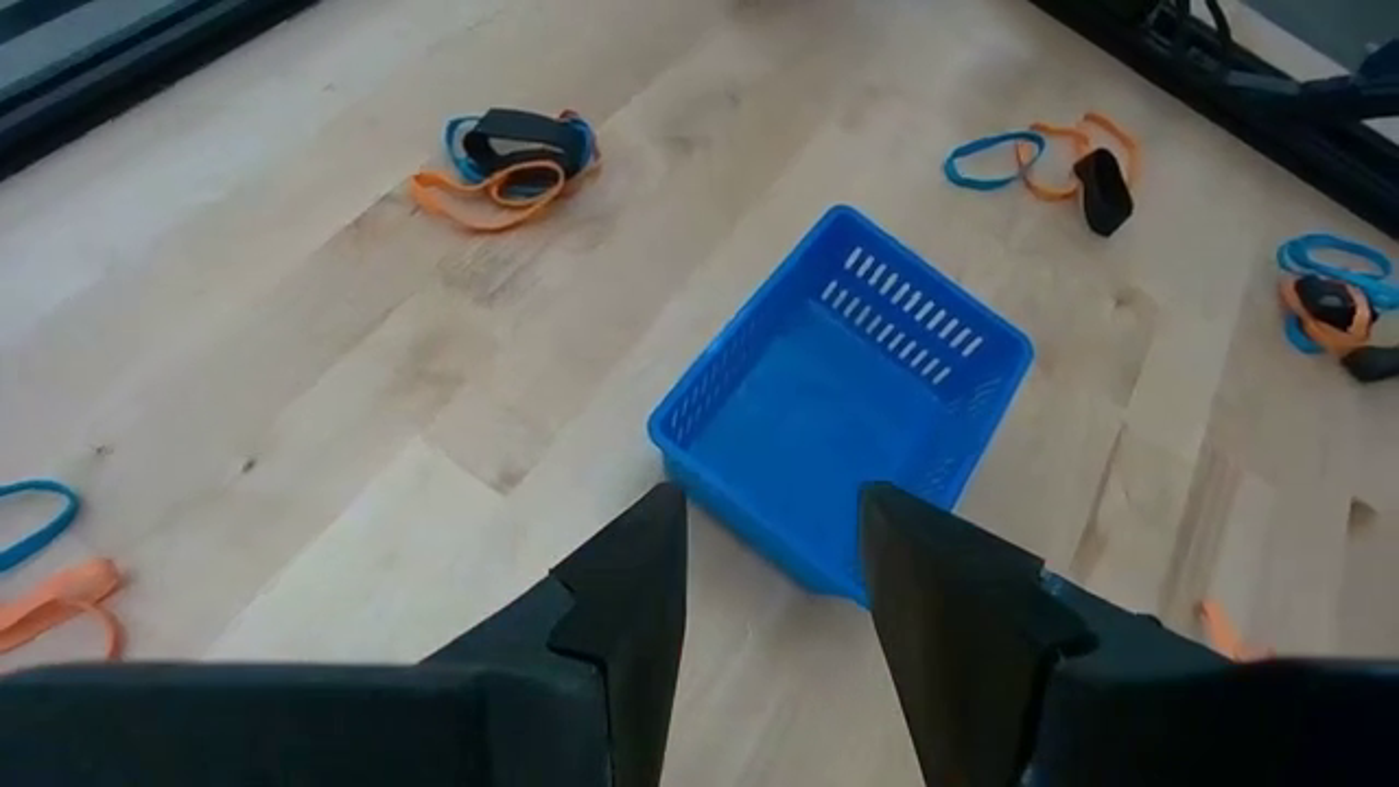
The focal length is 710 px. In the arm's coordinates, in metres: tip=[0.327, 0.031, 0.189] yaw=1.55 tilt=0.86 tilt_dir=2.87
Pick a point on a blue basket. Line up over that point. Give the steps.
Blue basket: at (847, 390)
Going straight down, the gripper lands at: (600, 669)
Offset right in the image: about 0.112 m
Offset up in the image: about 0.133 m
Image right, in the arm's axes = (cos(yaw), sin(yaw)) = (cos(1.55), sin(1.55)) = (0.021, 1.000)
Image up, in the arm's axes = (-sin(yaw), cos(yaw)) = (-1.000, 0.021)
Move = offset right * image right + offset up * image up = 0.112 * (0.021, 1.000) + 0.133 * (-1.000, 0.021) = (-0.131, 0.115) m
New position = tip + move = (0.327, 0.031) + (-0.131, 0.115) = (0.196, 0.146) m
Distance to move = sqrt((-0.131)^2 + 0.115^2) = 0.174 m
Lined up before the move (within 0.02 m)? 0.174 >= 0.02, so no
